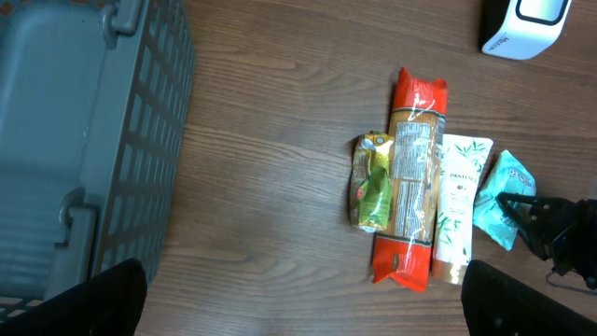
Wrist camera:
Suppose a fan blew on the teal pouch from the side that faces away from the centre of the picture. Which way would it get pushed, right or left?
Left.

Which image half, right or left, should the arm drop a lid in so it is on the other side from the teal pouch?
Left.

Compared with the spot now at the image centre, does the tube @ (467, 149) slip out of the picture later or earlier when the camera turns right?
Later.

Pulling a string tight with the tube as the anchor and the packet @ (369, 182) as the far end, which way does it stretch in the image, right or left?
Left.

